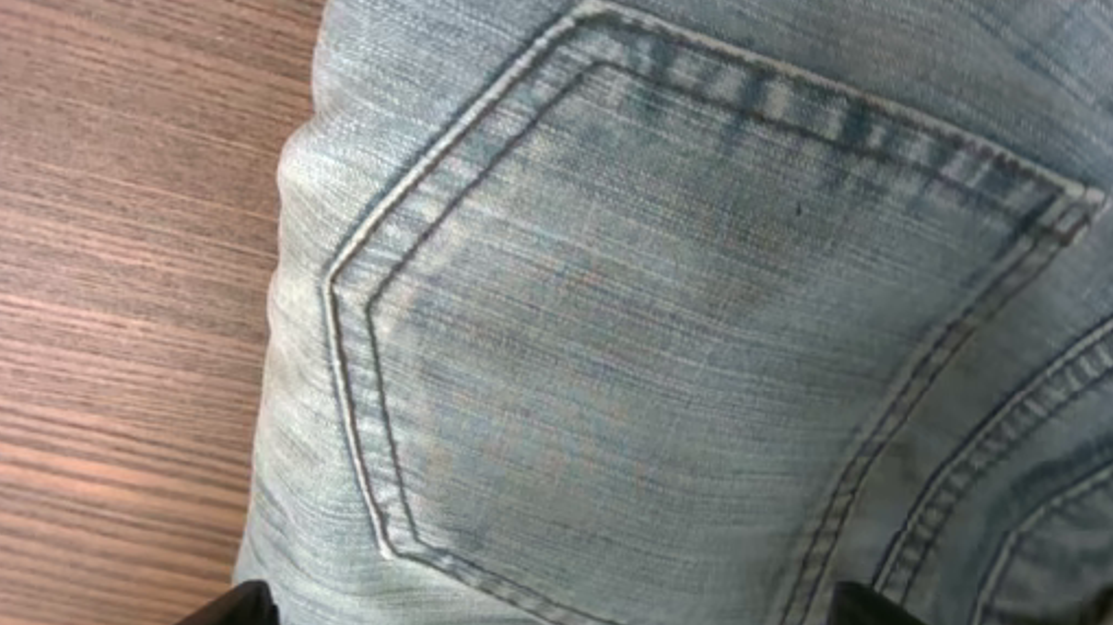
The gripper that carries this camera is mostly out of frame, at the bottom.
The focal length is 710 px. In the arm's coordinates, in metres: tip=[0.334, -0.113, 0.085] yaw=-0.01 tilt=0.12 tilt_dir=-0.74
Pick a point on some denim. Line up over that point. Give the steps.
Denim: pixel (764, 287)
Where the gripper would land: (526, 359)
Gap right in the picture: about 0.052 m
Gap up in the picture: about 0.015 m
Picture right, in the arm's axes = (cos(yaw), sin(yaw)) = (cos(-0.01), sin(-0.01)) = (1.000, -0.010)
Picture up, in the arm's axes = (-sin(yaw), cos(yaw)) = (0.010, 1.000)
Move = gap right * picture right + gap up * picture up = 0.052 * (1.000, -0.010) + 0.015 * (0.010, 1.000) = (0.052, 0.014) m
Target = tip + move = (0.334, -0.113) + (0.052, 0.014) = (0.386, -0.099) m
Length of the move = sqrt(0.052^2 + 0.014^2) = 0.054 m
Already lined up (within 0.02 m)? 0.054 >= 0.02, so no
